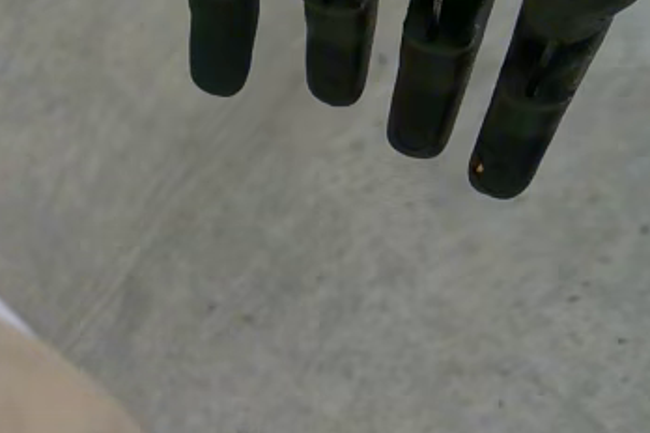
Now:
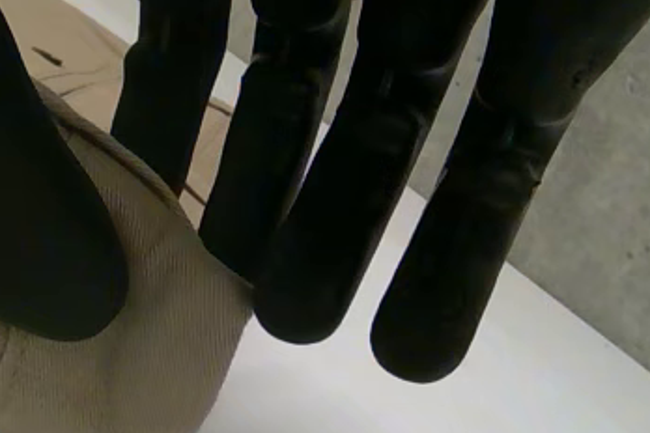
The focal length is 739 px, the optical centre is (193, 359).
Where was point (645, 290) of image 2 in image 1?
[170, 410]
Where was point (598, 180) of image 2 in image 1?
[142, 329]
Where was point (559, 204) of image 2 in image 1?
[118, 343]
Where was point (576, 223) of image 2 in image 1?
[129, 358]
